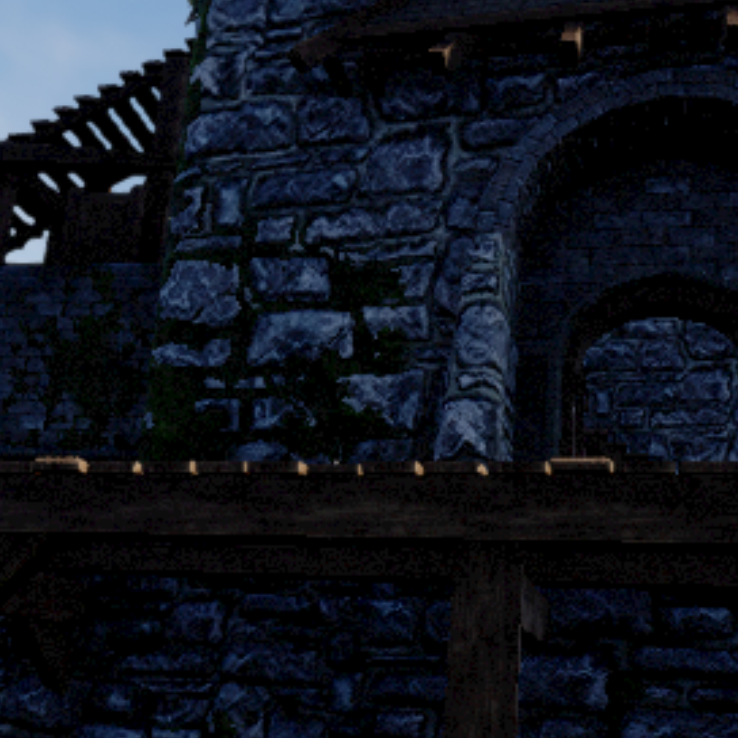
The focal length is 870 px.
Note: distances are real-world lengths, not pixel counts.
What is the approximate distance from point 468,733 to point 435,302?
4.78 m

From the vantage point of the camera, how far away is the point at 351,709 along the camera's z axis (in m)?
6.41

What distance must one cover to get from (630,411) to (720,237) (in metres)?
7.26

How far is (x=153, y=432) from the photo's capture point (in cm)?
853

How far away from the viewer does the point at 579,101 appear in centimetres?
832

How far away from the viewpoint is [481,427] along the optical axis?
728 centimetres

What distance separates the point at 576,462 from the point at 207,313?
5.37 m

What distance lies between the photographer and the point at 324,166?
9015mm

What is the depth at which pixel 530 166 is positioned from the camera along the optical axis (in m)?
8.22

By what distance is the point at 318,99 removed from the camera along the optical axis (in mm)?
9335

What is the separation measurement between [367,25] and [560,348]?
3.31 meters

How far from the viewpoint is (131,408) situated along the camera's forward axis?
36.5 feet

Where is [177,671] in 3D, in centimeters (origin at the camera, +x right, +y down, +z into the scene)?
(-155, 250, 699)

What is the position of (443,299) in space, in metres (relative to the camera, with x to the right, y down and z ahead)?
(0.72, -0.57, 8.08)

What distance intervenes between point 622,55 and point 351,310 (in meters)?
3.42

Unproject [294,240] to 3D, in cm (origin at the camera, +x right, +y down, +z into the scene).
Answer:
(-65, -114, 880)

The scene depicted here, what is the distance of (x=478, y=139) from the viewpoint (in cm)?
860
